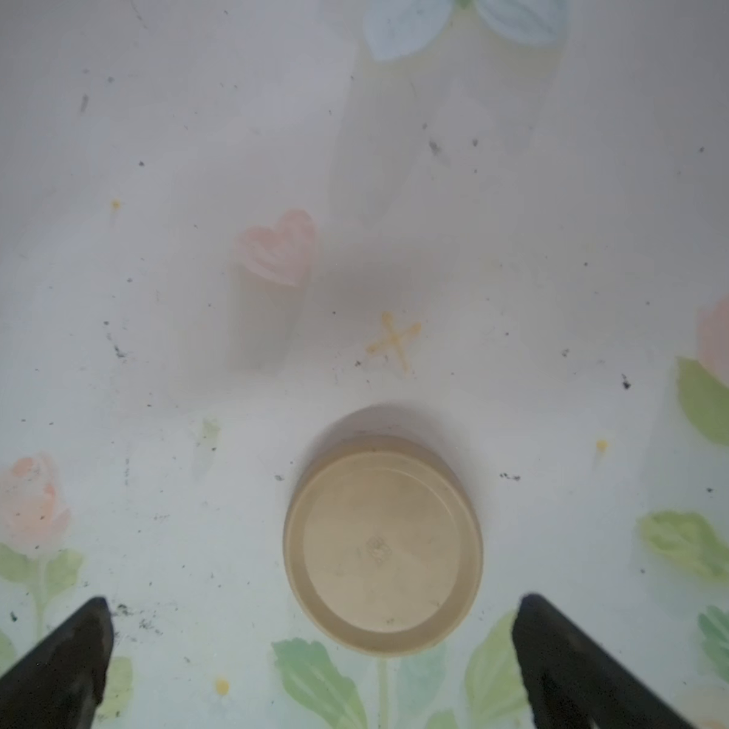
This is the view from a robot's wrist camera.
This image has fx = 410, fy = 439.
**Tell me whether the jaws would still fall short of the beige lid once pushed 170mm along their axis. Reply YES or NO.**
NO

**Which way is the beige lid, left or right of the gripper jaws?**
right

